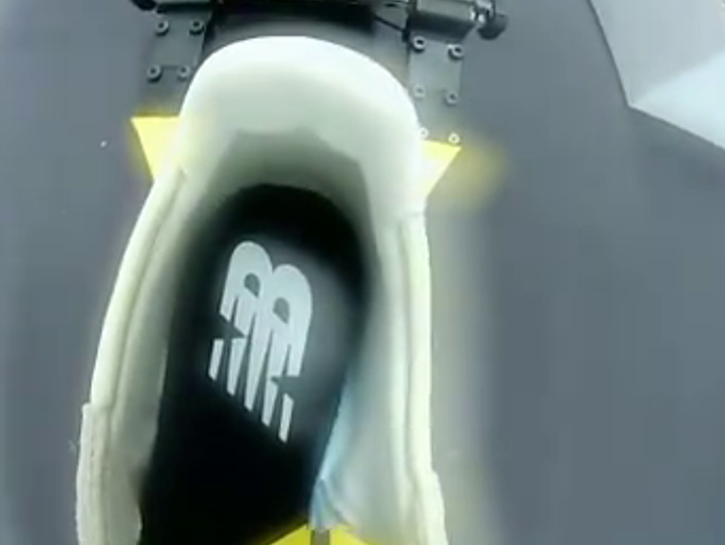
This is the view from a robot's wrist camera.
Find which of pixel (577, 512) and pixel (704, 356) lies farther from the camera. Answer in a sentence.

Pixel (704, 356) is further.

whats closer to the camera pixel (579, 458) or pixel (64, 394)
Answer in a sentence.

Pixel (64, 394) is the nearer one.

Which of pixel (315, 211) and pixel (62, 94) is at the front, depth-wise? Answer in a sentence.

I'd say pixel (315, 211).

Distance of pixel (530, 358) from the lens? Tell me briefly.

Looks like 20 cm.

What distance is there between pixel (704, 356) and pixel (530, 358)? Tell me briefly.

Roughly 15 cm in a straight line.

